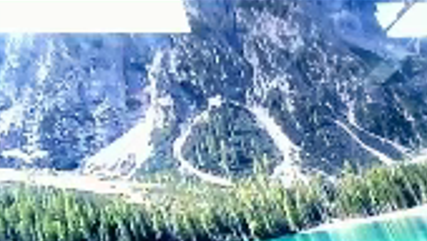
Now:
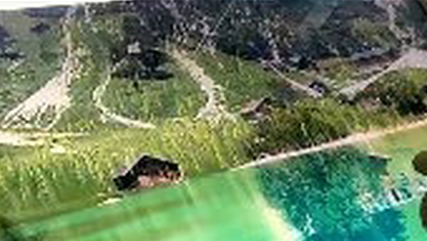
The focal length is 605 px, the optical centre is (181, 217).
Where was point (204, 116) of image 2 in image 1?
[278, 176]
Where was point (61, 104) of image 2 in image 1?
[142, 153]
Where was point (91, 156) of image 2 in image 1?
[167, 209]
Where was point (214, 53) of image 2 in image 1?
[292, 112]
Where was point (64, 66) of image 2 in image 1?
[147, 115]
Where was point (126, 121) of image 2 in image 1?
[203, 175]
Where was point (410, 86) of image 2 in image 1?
out of view
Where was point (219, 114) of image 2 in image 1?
[293, 174]
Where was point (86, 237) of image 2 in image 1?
out of view
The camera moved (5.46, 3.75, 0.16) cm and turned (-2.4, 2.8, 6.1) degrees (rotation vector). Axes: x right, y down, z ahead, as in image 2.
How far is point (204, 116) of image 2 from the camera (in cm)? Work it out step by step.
In image 1: (278, 176)
Lens distortion: small
Without the rotation = (278, 176) rotated by (2.4, -2.8, -6.1) degrees = (242, 142)
Parallax in x = 242 - 204 = 38 px
Pixels from centre = 242 - 181 = 61 px
Depth = (focal length * move right - pixels from centre * move ahead) / parallax = (605 * 5.46 - 61 * 0.16) / 38 = (3303.3 - 9.76) / 38 = 3293.54 / 38 = 86.7 cm
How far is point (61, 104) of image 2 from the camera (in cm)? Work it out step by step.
In image 1: (142, 153)
Lens distortion: small
Without the rotation = (142, 153) rotated by (2.4, -2.8, -6.1) degrees = (104, 133)
Parallax in x = 104 - 61 = 43 px
Pixels from centre = 104 - 181 = -77 px
Depth = (focal length * move right - pixels from centre * move ahead) / parallax = (605 * 5.46 - (-77) * 0.16) / 43 = (3303.3 - (-12.32)) / 43 = 3315.62 / 43 = 77.1 cm
